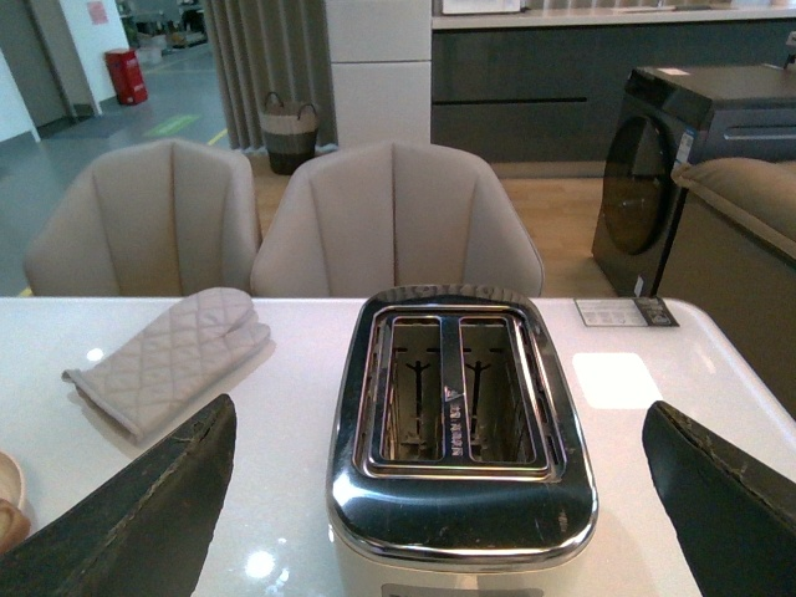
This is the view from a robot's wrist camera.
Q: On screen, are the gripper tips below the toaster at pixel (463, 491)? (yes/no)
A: no
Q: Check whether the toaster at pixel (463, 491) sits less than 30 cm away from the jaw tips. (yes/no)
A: yes
